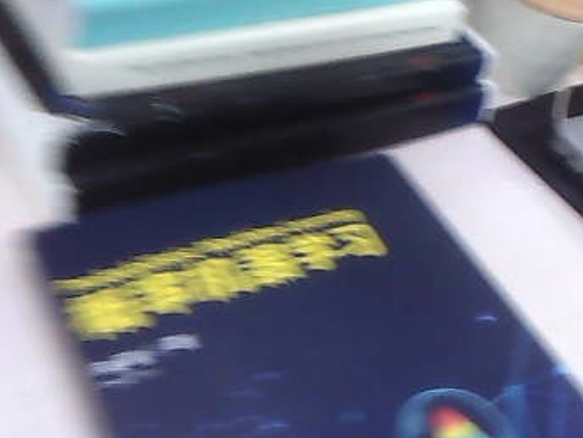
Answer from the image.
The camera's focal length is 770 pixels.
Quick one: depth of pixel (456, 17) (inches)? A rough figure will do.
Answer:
19 in
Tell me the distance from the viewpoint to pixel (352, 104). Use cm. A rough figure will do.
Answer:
44 cm
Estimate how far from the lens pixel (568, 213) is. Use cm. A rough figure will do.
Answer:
47 cm
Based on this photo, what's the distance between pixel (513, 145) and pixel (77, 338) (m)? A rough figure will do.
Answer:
0.31 m
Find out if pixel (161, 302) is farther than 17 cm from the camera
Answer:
Yes
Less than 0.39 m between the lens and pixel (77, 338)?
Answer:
Yes
